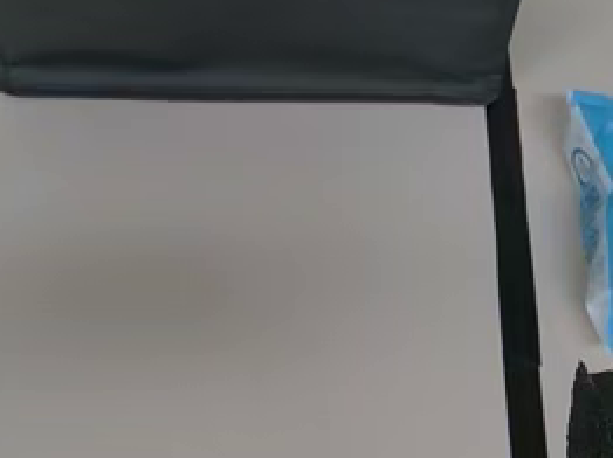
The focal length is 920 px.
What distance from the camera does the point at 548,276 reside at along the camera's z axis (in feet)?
1.607

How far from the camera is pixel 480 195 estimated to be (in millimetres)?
516

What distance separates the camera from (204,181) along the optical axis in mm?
520

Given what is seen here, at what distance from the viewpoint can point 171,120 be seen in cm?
54.1

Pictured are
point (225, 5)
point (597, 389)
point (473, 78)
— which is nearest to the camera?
point (597, 389)

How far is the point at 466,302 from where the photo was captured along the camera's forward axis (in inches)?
18.96

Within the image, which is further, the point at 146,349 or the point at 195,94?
the point at 195,94

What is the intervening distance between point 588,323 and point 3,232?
0.316 metres

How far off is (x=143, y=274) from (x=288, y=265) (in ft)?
0.252

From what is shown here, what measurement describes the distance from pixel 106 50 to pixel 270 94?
3.71 inches

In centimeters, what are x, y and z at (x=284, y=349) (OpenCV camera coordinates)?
(-1.1, 6.2, 46.8)

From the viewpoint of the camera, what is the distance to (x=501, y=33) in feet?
1.690

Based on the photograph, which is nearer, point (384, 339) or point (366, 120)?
point (384, 339)

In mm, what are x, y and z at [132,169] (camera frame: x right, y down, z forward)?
(-97, -32, 524)

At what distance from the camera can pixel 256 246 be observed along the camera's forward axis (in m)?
0.498

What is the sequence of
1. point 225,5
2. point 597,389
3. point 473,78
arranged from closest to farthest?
point 597,389 < point 225,5 < point 473,78

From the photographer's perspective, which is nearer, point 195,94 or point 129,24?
point 129,24

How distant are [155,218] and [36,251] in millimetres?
66

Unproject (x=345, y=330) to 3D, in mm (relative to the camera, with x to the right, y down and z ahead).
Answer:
(20, 53, 472)

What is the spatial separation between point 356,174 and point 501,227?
0.086 meters

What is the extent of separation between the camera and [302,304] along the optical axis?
0.480m

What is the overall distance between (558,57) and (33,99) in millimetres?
313

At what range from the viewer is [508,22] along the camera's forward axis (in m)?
0.507
